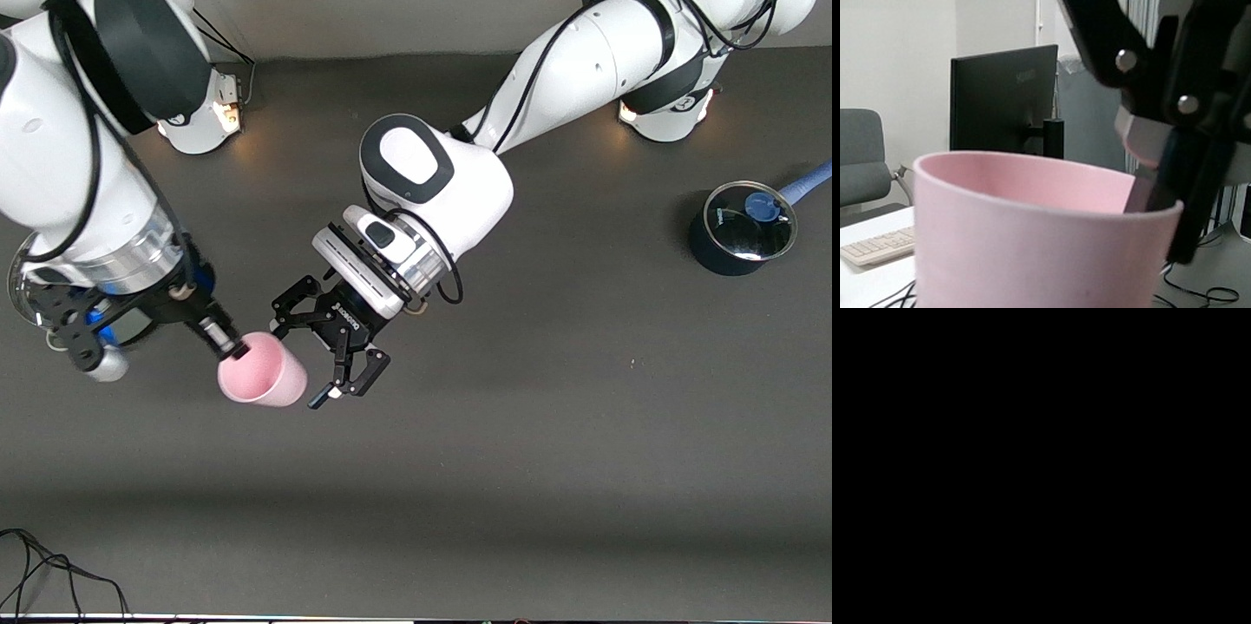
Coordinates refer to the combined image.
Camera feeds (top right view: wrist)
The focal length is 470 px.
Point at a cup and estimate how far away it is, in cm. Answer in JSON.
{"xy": [1024, 307], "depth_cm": 10.5}
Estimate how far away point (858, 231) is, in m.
1.200
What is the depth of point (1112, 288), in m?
0.107
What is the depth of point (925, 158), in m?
0.137
